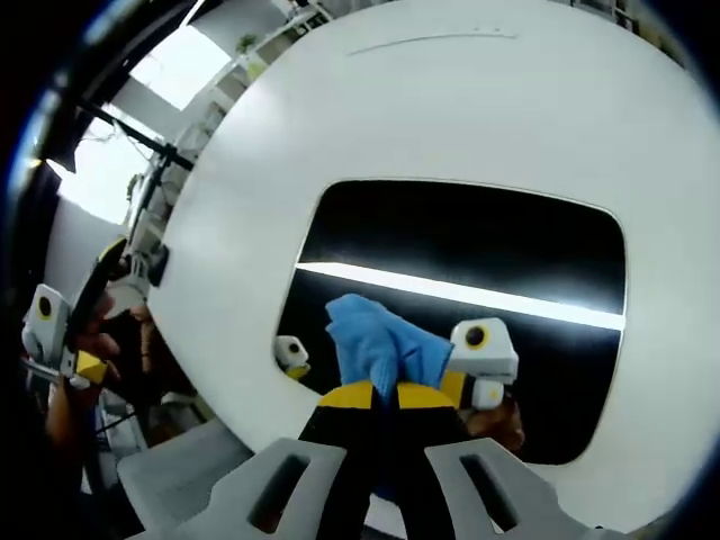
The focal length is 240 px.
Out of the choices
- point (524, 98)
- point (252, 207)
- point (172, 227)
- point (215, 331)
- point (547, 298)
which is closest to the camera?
point (547, 298)

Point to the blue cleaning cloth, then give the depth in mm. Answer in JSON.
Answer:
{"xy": [383, 343], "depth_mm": 110}

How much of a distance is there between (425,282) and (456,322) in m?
0.029

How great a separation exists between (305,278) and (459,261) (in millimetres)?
110

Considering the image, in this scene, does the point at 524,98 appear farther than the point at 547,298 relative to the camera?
Yes

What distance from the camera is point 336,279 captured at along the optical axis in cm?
16.2

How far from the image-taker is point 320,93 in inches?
10.45

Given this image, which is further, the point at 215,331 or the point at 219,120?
the point at 219,120

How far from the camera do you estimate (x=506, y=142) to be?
5.44 inches

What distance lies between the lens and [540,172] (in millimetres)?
123

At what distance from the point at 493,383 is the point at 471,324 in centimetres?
3.4

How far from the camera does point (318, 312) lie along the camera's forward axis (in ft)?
0.528

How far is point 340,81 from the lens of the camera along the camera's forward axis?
256 mm

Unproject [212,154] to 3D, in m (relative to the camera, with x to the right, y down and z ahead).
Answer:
(-0.383, -0.285, 0.410)

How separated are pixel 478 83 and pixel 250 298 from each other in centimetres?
30.9

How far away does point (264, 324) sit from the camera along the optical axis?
18.6cm

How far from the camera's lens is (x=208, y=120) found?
9.167ft

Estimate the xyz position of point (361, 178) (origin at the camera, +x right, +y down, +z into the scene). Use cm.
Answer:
(-1.1, -7.9, 18.2)
